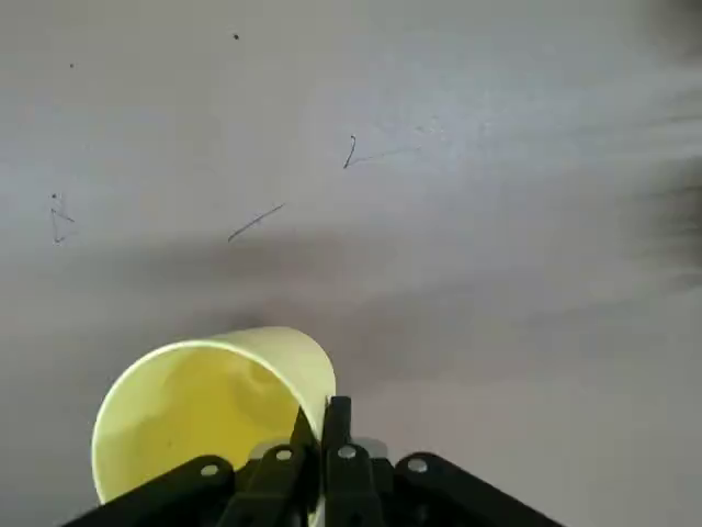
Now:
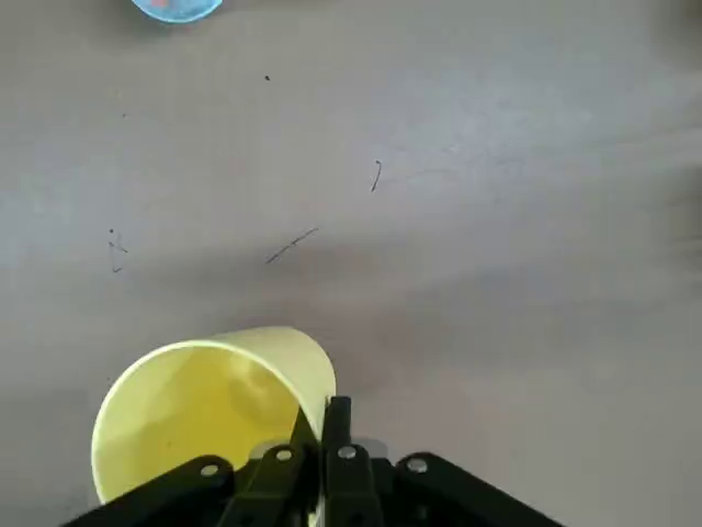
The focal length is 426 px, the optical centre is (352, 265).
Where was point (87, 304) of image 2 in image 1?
[24, 278]
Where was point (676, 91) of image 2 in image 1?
[660, 83]
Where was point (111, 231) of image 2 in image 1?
[54, 196]
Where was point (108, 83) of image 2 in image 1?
[54, 30]
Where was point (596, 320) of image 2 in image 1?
[568, 315]
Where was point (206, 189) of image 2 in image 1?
[164, 157]
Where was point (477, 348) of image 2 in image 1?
[447, 340]
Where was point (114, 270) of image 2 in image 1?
[57, 241]
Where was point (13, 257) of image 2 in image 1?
out of view
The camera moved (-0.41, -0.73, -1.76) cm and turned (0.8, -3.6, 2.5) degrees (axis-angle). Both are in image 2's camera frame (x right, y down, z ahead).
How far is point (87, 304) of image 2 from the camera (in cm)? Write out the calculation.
Same point in image 1: (24, 278)
Lens distortion: small
Corrected for the turn = (24, 278) rotated by (-0.8, 3.6, -2.5) degrees = (65, 296)
Disparity in x = 65 - 87 = -22 px
Pixels from centre = 65 - 352 = -287 px
Depth = (focal length * move right - pixels from centre * move ahead) / disparity = (426 * (-0.41) - (-287) * (-1.76)) / (-22) = (-174.66 - 505.12) / (-22) = -679.78 / (-22) = 30.9 cm
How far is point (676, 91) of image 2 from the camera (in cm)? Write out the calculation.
Same point in image 1: (660, 83)
Lens distortion: small
Corrected for the turn = (660, 83) rotated by (-0.8, 3.6, -2.5) degrees = (692, 67)
Disparity in y = 67 - 91 = -24 px
Pixels from centre = 67 - 265 = -198 px
Depth = (focal length * move down - pixels from centre * move ahead) / disparity = (426 * (-0.73) - (-198) * (-1.76)) / (-24) = (-310.98 - 348.48) / (-24) = -659.46 / (-24) = 27.5 cm
